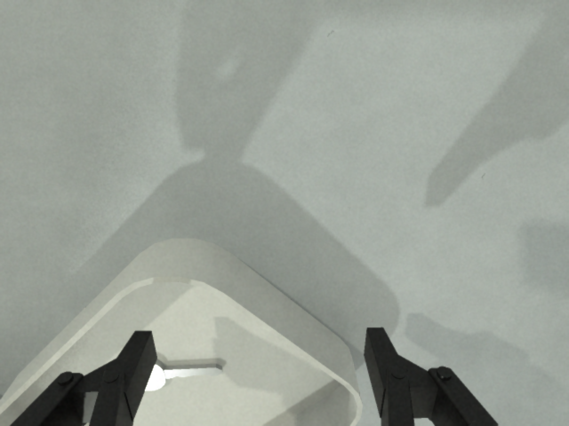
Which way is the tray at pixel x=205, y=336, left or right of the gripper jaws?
Left
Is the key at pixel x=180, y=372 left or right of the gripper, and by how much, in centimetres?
Left: 4.5 centimetres
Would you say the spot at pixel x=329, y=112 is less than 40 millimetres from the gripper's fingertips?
No
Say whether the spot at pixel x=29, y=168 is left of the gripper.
Yes
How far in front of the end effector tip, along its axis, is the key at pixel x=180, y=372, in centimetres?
3.1 centimetres
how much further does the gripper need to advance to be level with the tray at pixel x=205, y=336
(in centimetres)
3.4 centimetres
